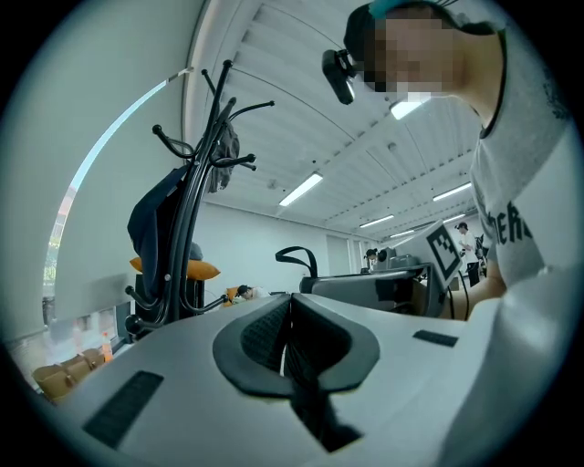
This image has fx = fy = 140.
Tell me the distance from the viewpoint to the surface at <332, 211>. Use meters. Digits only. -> 4.1
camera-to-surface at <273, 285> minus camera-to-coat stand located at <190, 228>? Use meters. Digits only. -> 3.1
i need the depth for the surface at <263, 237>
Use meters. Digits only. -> 3.6
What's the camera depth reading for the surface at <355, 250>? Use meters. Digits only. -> 5.2
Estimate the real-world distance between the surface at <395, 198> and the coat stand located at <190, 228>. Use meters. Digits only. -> 4.4
